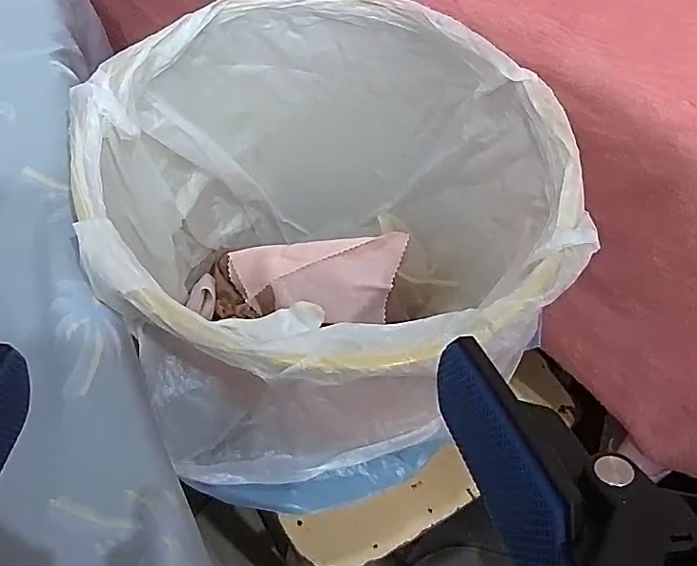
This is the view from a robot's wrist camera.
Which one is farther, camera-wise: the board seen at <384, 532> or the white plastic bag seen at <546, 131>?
the board
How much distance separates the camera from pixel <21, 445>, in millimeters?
approx. 181 mm
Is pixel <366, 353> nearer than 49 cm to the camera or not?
yes
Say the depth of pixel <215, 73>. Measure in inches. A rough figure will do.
approx. 13 in
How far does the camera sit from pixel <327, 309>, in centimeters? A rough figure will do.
approx. 39 cm
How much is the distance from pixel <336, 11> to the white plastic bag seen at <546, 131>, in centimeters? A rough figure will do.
approx. 15 cm
